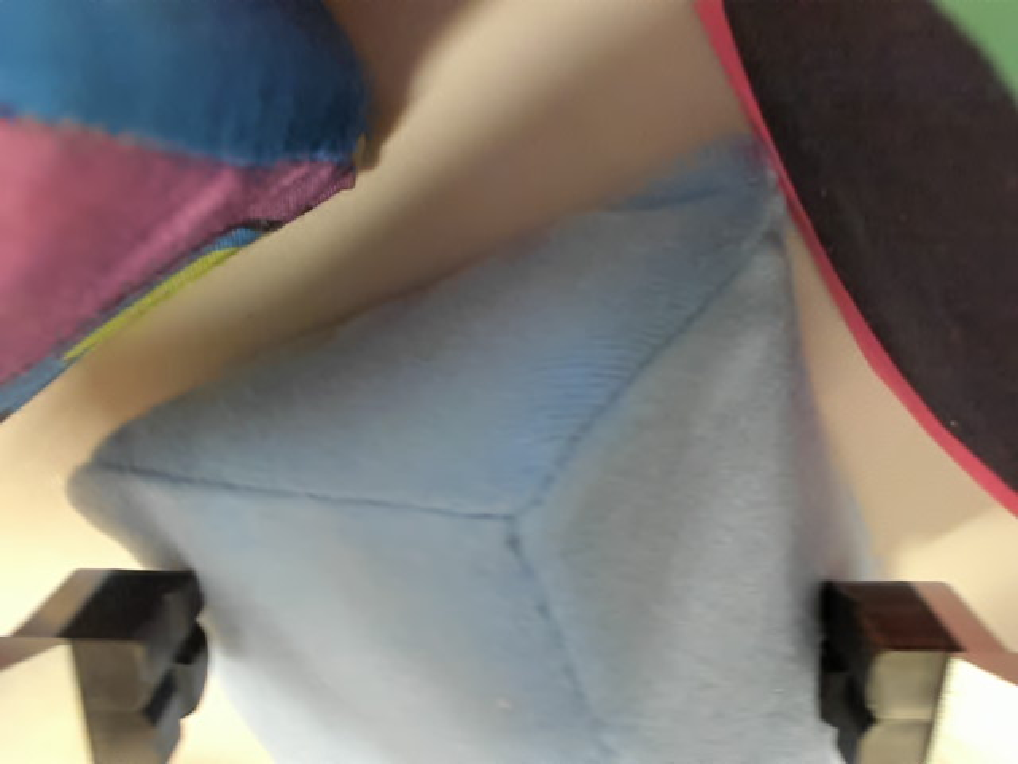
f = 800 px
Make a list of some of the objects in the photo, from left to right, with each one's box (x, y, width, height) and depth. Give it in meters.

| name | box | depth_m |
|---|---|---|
| blue and pink cloth | [0, 0, 366, 412] | 0.046 |
| black fabric with red trim | [725, 0, 293, 489] | 0.060 |

